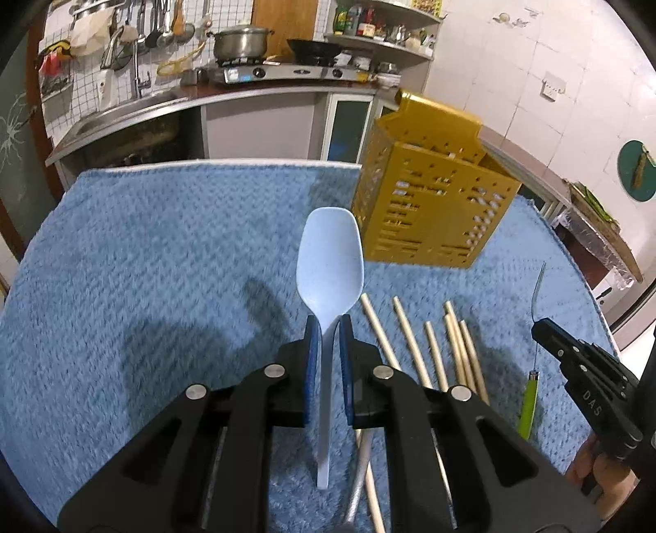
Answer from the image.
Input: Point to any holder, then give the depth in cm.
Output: x=431, y=197, 20.8 centimetres
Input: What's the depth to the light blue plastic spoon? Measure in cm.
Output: 12.7
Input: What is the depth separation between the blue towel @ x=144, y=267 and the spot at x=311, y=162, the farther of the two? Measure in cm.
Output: 18.2
